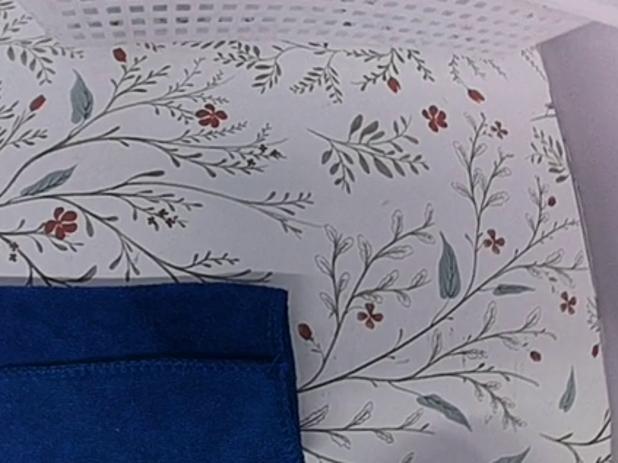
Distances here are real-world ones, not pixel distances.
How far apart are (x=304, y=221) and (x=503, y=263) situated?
11.4 centimetres

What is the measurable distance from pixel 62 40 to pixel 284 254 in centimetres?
15.8

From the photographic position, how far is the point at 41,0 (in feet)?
0.580

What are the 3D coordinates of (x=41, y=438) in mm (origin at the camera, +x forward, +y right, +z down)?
(178, -115, 85)

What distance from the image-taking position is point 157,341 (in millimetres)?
203

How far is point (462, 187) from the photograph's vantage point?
270 mm

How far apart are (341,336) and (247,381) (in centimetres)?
5.0

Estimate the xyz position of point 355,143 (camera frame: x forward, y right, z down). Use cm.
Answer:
(26.2, 2.4, -4.7)

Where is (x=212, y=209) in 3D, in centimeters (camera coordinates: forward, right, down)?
(23.2, -4.5, -1.1)

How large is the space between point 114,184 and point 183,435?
0.118m

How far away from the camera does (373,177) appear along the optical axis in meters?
0.258

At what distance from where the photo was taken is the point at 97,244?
21.4 cm

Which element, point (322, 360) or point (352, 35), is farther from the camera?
point (352, 35)

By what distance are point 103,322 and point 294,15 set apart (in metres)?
0.168

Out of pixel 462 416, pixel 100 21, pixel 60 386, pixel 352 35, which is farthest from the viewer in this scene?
pixel 352 35

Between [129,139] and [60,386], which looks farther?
[129,139]

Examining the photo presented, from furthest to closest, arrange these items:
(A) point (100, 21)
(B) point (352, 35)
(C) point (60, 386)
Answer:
(B) point (352, 35)
(A) point (100, 21)
(C) point (60, 386)

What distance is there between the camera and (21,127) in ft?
0.723

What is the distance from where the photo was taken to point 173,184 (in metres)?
0.231

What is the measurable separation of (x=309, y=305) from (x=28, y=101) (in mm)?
178

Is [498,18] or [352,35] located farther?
[352,35]

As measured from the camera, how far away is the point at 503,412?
23.5cm

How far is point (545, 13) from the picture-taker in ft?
0.730
